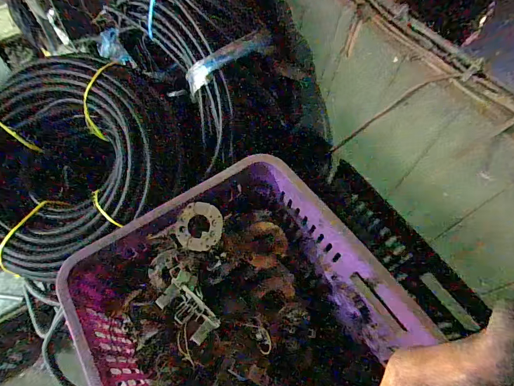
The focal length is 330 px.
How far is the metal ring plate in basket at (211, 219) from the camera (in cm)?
48.3
